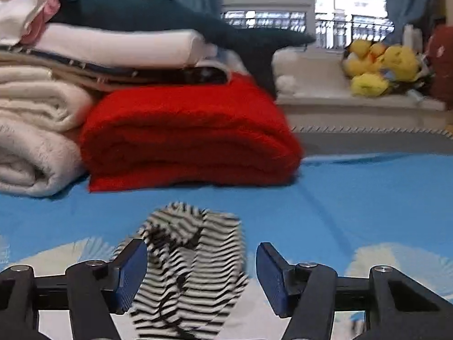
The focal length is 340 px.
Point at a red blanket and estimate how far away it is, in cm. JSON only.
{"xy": [143, 137], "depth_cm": 83.1}
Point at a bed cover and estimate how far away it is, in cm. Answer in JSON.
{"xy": [251, 320], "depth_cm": 44.0}
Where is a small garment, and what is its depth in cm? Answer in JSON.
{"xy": [194, 283], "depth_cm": 52.8}
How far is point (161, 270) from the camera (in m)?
0.566
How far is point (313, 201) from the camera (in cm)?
78.8
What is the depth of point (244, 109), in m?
0.833
